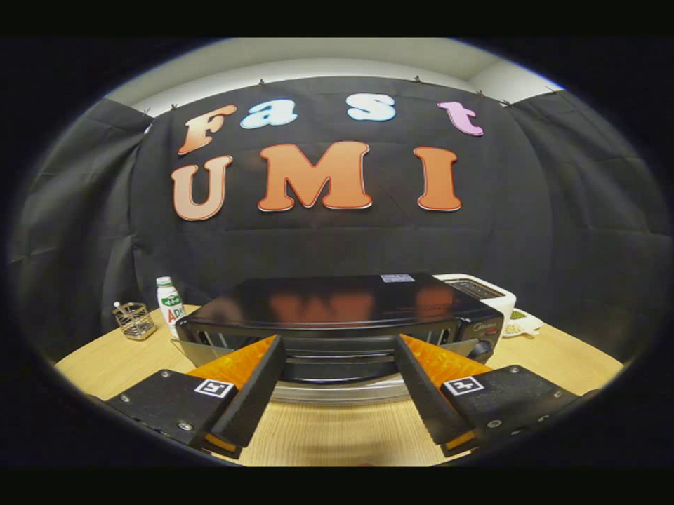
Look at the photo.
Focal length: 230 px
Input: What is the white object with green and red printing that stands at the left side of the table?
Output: It is a small bottle.
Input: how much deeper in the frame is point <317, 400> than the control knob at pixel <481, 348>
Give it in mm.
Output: 46 millimeters.
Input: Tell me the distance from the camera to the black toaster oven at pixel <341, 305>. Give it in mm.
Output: It's 265 millimeters away.
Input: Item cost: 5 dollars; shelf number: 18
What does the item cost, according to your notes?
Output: 5 dollars
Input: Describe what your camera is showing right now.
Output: My two gripper fingers point at a black oven-like appliance on a wooden table, with a few other items beside it and a dark curtain with colorful letters behind.
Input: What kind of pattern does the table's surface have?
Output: It has a light wood-grain pattern.
